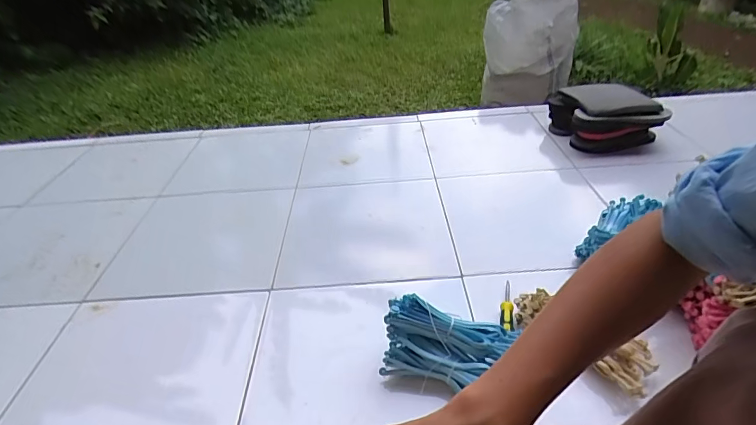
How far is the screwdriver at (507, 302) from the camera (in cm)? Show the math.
Edges: (506, 280), (507, 331)
Physical size across the line of sight ≈ 9.5 cm
Apparent size = √((507 − 506)² + (331 − 280)²) = 51 px
Focal length ≈ 420 px
Distance = focal length × physical size ÷ apparent size = 420 × 9.5 ÷ 51 = 78.2 cm
